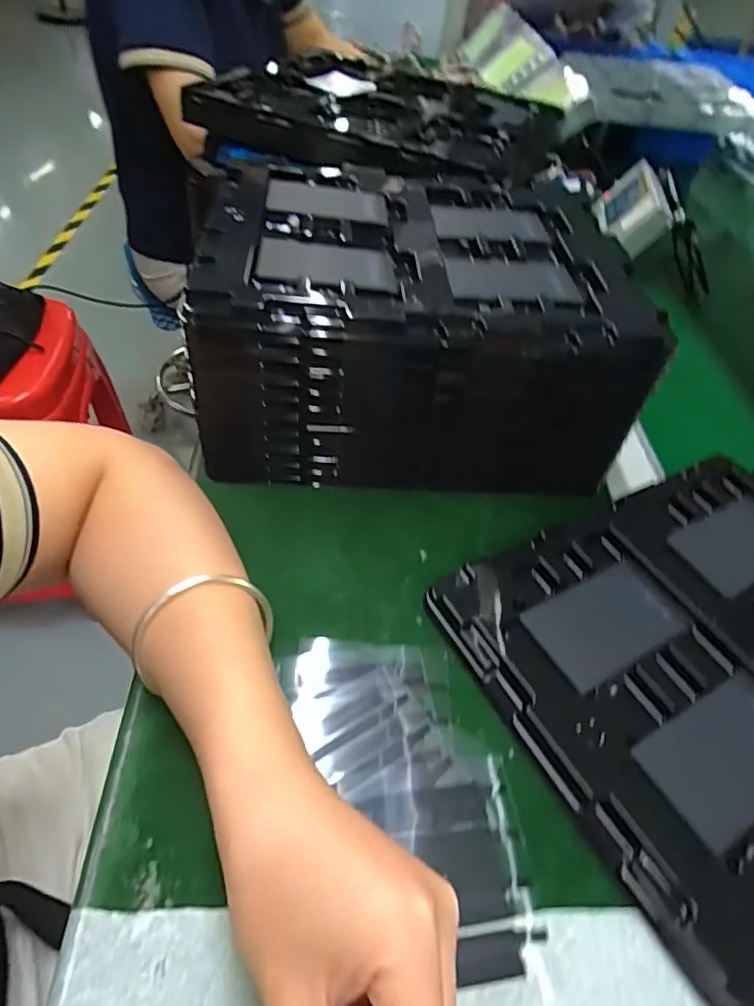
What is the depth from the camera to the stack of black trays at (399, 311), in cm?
43.1
